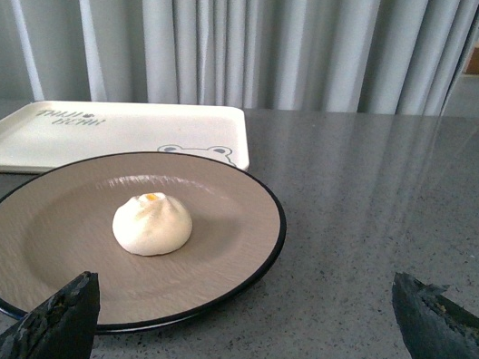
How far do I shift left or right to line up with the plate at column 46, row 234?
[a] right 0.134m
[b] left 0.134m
b
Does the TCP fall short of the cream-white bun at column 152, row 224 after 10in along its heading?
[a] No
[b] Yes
a
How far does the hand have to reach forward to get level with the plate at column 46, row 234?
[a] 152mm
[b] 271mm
a
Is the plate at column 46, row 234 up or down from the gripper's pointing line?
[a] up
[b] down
b
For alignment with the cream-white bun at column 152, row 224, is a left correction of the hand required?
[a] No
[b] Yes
b
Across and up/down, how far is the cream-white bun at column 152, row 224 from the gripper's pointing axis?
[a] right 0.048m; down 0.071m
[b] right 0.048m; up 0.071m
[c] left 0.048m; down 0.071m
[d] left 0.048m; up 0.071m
c
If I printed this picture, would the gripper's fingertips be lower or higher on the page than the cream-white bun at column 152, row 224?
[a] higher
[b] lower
b
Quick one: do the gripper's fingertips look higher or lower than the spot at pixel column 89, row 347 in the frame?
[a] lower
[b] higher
b
